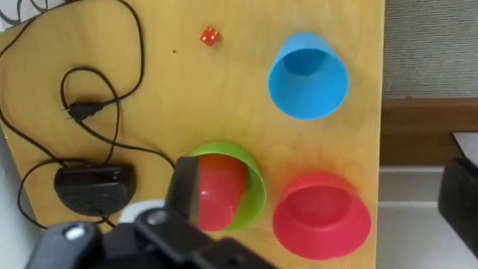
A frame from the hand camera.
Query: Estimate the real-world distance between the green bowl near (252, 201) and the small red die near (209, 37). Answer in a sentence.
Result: The vector from the green bowl near (252, 201) to the small red die near (209, 37) has a length of 21.9 cm.
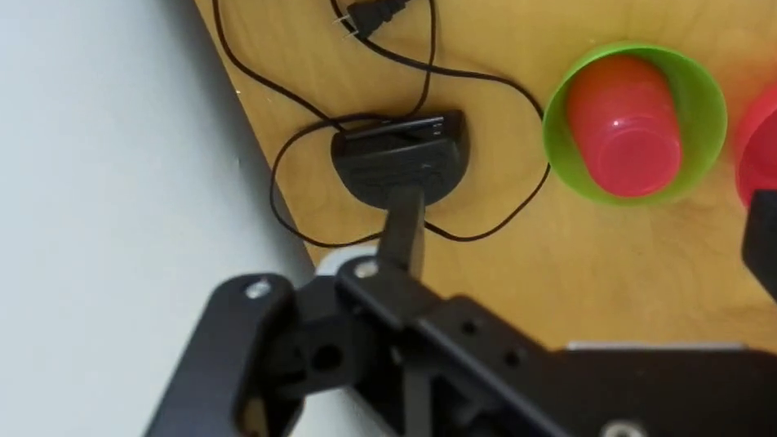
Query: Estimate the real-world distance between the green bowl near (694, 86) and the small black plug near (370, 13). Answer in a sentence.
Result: The vector from the green bowl near (694, 86) to the small black plug near (370, 13) has a length of 22.6 cm.
